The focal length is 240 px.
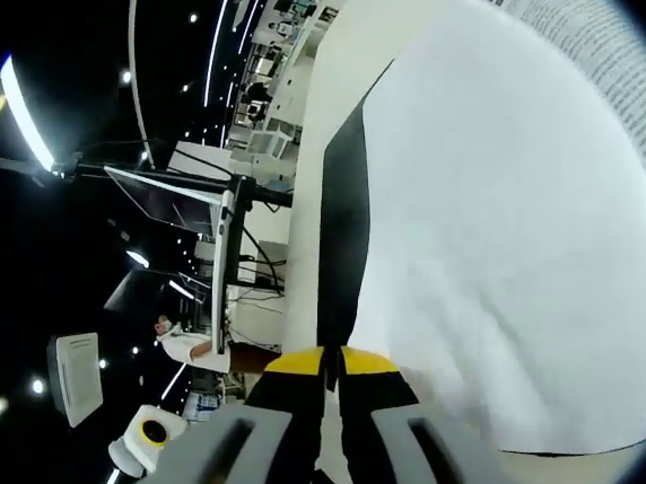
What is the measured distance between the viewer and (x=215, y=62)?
3.843m

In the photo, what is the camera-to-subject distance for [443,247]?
0.383 feet

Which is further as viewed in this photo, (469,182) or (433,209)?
(433,209)

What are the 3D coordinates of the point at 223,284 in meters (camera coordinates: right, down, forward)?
(-0.159, 0.068, 0.351)

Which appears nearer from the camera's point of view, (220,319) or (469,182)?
(469,182)

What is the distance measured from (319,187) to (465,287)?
27.6cm

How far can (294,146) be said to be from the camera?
116.83 inches

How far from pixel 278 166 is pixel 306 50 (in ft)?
5.578

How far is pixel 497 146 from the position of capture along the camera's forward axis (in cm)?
8.6

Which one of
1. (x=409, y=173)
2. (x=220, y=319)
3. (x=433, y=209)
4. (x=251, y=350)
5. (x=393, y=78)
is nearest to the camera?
(x=433, y=209)

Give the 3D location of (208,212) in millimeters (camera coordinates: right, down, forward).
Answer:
(-211, -55, 401)

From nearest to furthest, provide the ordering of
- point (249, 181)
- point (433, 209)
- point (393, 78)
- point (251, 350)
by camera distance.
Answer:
point (433, 209)
point (393, 78)
point (249, 181)
point (251, 350)

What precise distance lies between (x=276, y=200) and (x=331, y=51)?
428 millimetres

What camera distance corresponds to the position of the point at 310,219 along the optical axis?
0.357 m

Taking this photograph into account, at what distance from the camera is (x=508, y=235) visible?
0.079 metres

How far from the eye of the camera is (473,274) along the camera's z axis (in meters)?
0.094

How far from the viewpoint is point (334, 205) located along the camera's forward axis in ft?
0.897

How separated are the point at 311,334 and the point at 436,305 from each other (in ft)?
0.638

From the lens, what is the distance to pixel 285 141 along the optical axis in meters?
2.835

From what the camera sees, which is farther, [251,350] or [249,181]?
[251,350]

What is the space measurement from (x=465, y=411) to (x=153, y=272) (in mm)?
1654

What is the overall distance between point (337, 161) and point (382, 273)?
0.592ft

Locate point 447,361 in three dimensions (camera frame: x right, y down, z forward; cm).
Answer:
(6.2, 5.9, 9.6)
